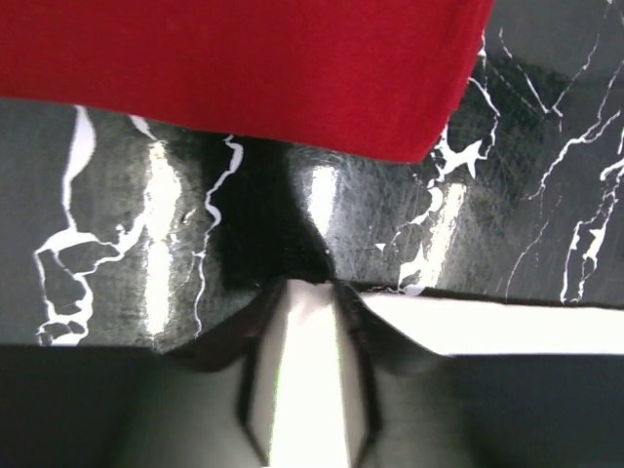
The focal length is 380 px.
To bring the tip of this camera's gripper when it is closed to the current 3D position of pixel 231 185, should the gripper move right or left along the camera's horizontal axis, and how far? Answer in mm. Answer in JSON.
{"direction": "left", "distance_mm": 27}

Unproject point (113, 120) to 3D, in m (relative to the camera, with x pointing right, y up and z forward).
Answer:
(-0.063, 0.037, 0.118)

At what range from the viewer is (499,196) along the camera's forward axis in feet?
0.516

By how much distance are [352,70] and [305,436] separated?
166mm

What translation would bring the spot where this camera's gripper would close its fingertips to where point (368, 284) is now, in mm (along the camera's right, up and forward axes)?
(25, 0, 11)

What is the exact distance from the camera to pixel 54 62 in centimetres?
9.9

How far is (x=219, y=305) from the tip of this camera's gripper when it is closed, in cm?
3.6

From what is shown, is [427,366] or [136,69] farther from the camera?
[136,69]

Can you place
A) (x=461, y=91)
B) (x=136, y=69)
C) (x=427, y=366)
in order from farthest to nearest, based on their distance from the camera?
1. (x=461, y=91)
2. (x=136, y=69)
3. (x=427, y=366)

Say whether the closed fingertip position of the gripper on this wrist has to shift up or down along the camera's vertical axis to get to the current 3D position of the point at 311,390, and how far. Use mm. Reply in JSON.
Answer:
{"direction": "down", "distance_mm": 51}

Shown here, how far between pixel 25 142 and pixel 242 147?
66mm

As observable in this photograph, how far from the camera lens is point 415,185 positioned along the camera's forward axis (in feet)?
0.485

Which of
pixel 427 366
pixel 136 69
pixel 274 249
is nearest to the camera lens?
pixel 427 366

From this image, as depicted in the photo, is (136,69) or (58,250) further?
(58,250)

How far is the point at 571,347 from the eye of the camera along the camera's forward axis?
20.1 cm

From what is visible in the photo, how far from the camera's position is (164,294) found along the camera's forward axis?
0.144 m

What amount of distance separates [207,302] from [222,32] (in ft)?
0.313

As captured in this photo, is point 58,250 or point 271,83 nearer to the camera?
point 271,83

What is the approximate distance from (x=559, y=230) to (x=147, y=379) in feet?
0.613

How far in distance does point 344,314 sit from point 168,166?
2.99 inches

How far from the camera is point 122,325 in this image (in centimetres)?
14.5

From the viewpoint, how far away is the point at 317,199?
142 mm

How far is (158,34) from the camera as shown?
9.9cm

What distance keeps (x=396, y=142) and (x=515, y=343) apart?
12.9 cm

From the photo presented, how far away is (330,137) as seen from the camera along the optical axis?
121 millimetres

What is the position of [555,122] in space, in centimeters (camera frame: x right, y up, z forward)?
(9.6, 4.6, 15.0)

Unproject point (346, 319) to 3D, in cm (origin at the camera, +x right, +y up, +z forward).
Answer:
(0.9, -2.2, 10.0)
